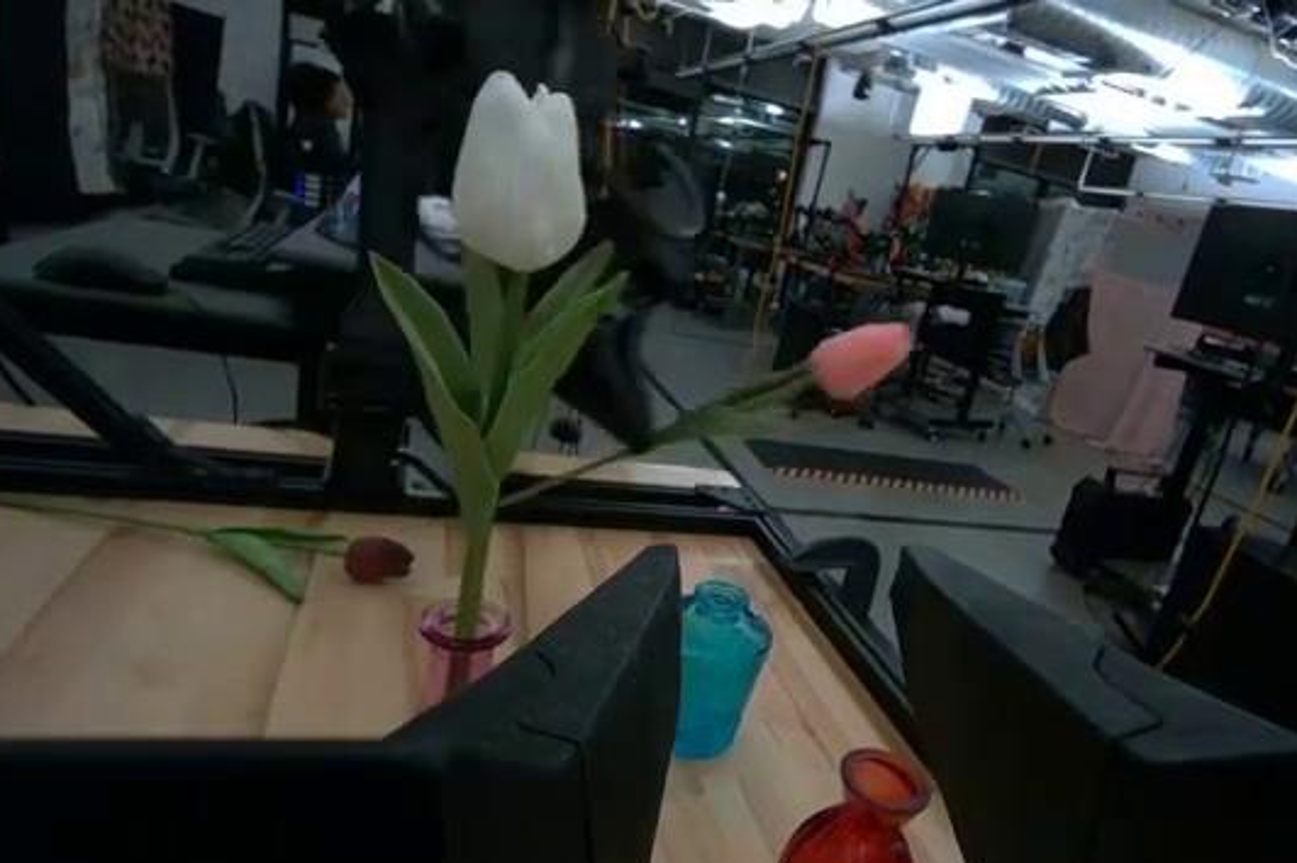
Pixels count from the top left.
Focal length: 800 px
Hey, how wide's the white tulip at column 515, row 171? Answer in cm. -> 3
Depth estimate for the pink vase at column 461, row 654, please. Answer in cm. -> 29
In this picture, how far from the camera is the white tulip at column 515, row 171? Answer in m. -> 0.21
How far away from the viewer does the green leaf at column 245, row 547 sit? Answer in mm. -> 554
